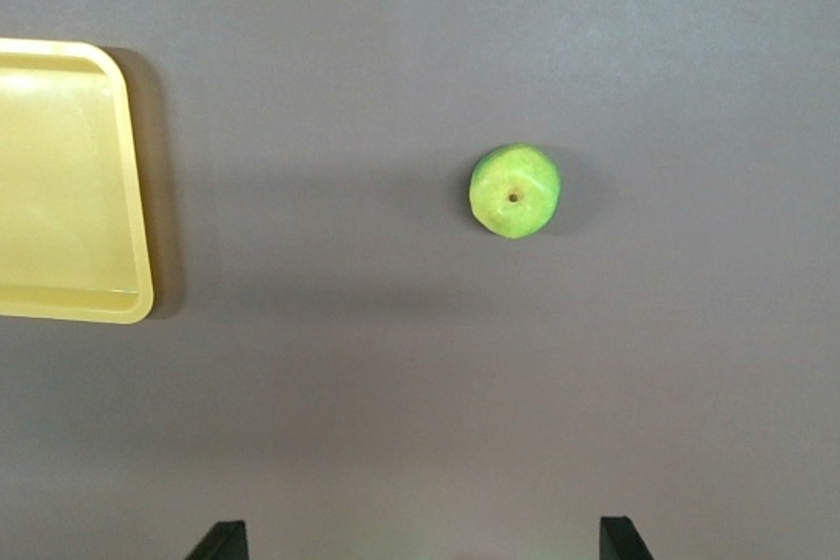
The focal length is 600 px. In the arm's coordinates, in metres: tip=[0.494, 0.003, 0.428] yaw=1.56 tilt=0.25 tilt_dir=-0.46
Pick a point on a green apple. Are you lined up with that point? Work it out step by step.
Green apple: at (516, 179)
Where the gripper would land: (496, 226)
Gap right in the picture ≈ 0.018 m
Gap up in the picture ≈ 0.051 m
Picture right, in the arm's axes = (cos(yaw), sin(yaw)) = (cos(1.56), sin(1.56)) = (0.011, 1.000)
Picture up, in the arm's axes = (-sin(yaw), cos(yaw)) = (-1.000, 0.011)
Move = gap right * picture right + gap up * picture up = 0.018 * (0.011, 1.000) + 0.051 * (-1.000, 0.011) = (-0.051, 0.019) m
Goal = tip + move = (0.494, 0.003) + (-0.051, 0.019) = (0.443, 0.022) m
Distance to move = sqrt((-0.051)^2 + 0.019^2) = 0.054 m
Lined up (within 0.02 m)? 0.054 >= 0.02, so no
